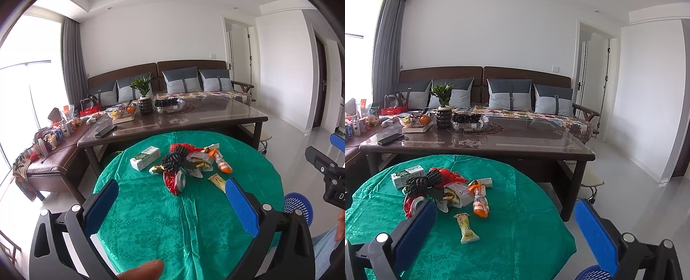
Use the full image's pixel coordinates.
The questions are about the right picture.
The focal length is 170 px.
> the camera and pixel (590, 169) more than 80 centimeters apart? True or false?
true
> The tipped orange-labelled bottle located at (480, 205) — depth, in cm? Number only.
39.0
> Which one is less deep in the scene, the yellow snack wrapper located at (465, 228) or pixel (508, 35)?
yellow snack wrapper located at (465, 228)
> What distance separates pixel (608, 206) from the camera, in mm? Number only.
1145
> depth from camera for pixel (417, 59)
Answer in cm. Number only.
196.0
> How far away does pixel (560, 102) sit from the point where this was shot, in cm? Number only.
217.7
